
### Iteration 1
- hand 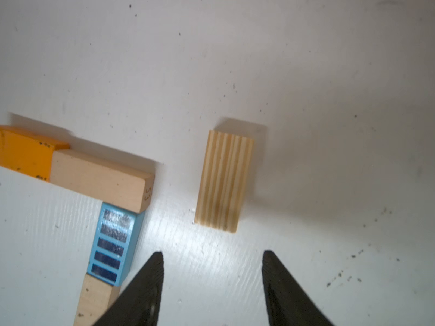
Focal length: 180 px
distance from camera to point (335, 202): 13.6 cm
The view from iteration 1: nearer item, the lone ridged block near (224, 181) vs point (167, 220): the lone ridged block near (224, 181)

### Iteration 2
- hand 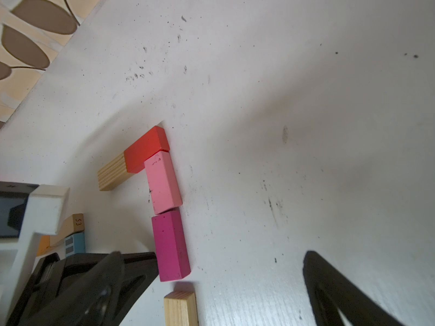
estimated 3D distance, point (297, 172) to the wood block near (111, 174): 22.7 cm
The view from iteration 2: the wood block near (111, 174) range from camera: 24.2 cm
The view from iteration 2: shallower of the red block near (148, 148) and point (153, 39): the red block near (148, 148)
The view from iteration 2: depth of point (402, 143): 13.5 cm
